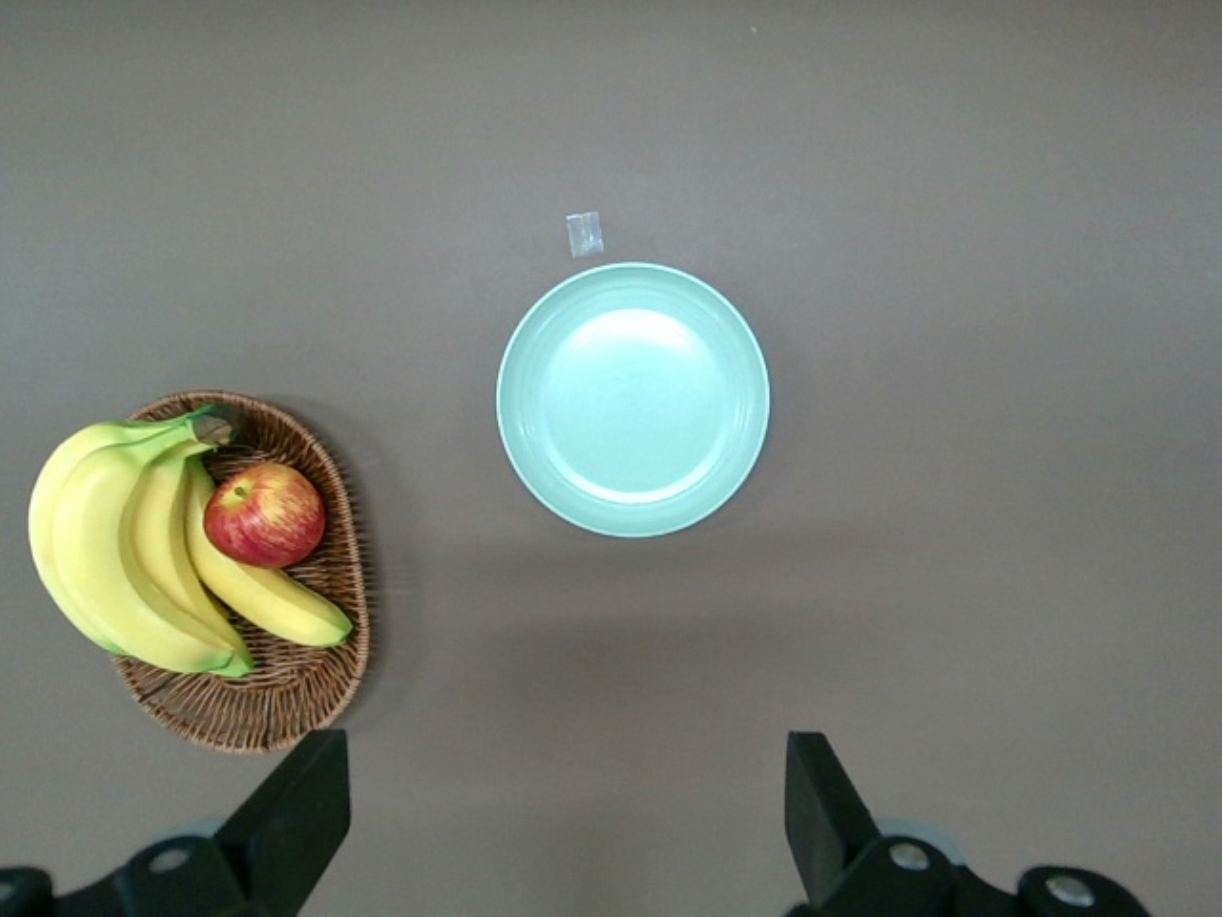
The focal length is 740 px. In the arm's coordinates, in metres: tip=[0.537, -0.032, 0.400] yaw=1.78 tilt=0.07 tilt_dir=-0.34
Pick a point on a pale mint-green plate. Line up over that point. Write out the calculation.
Pale mint-green plate: at (634, 373)
Going straight down, the gripper lands at: (623, 470)
Error right in the picture ≈ 0.010 m
Error up in the picture ≈ 0.071 m
Picture right, in the arm's axes = (cos(yaw), sin(yaw)) = (cos(1.78), sin(1.78)) = (-0.208, 0.978)
Picture up, in the arm's axes = (-sin(yaw), cos(yaw)) = (-0.978, -0.208)
Move = error right × picture right + error up × picture up = 0.010 × (-0.208, 0.978) + 0.071 × (-0.978, -0.208) = (-0.072, -0.005) m
New position = tip + move = (0.537, -0.032) + (-0.072, -0.005) = (0.465, -0.037) m
Length of the move = √((-0.072)² + (-0.005)²) = 0.072 m
Lined up before moving (within 0.02 m)? 0.072 ≥ 0.02, so no
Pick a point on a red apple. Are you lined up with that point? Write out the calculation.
Red apple: at (264, 516)
Going straight down, the gripper lands at: (623, 470)
Error right in the picture ≈ -0.250 m
Error up in the picture ≈ -0.021 m
Picture right, in the arm's axes = (cos(yaw), sin(yaw)) = (cos(1.78), sin(1.78)) = (-0.208, 0.978)
Picture up, in the arm's axes = (-sin(yaw), cos(yaw)) = (-0.978, -0.208)
Move = error right × picture right + error up × picture up = -0.250 × (-0.208, 0.978) + (-0.021) × (-0.978, -0.208) = (0.073, -0.240) m
New position = tip + move = (0.537, -0.032) + (0.073, -0.240) = (0.610, -0.272) m
Length of the move = √(0.073² + (-0.240)²) = 0.251 m
Lined up (within 0.02 m)? 0.251 ≥ 0.02, so no
